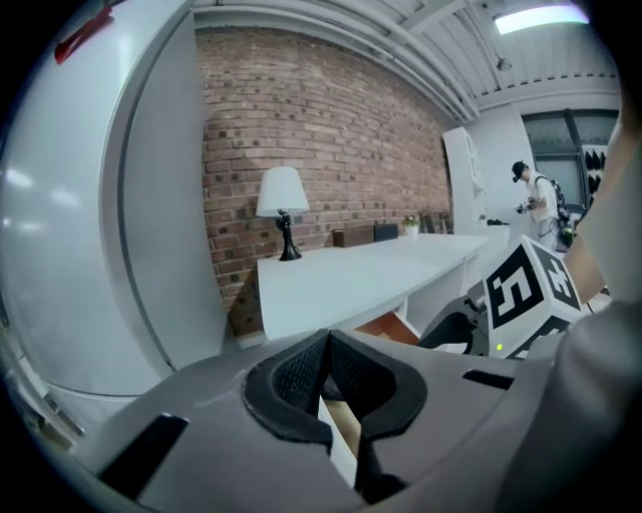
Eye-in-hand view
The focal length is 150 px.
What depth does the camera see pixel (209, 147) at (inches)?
about 19.2 in
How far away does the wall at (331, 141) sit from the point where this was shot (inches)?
about 28.4 in
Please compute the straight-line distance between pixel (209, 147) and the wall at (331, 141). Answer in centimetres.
about 62.0 cm
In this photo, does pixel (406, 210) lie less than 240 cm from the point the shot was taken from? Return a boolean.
true
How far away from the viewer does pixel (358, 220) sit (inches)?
about 34.5 in
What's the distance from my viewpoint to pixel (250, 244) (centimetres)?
about 64.5 cm
